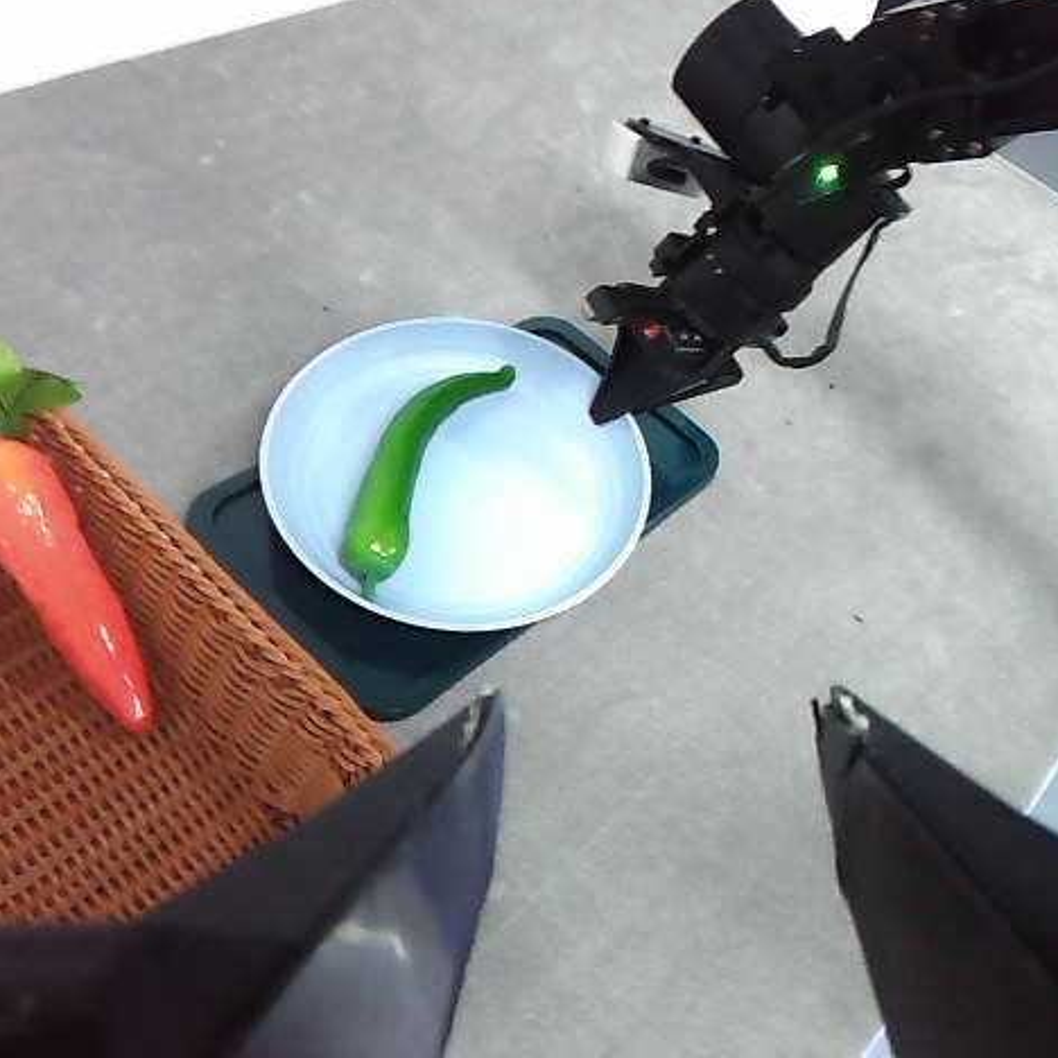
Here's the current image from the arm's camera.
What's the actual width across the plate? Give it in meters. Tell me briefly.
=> Somewhere near 0.205 metres.
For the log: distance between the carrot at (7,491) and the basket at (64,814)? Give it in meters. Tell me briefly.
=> Approximately 0.136 metres.
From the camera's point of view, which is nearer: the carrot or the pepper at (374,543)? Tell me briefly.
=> That's the carrot.
